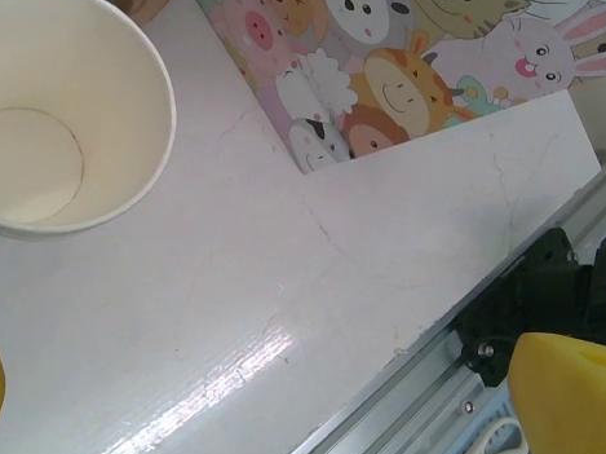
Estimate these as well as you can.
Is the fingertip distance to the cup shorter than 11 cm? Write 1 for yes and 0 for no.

0

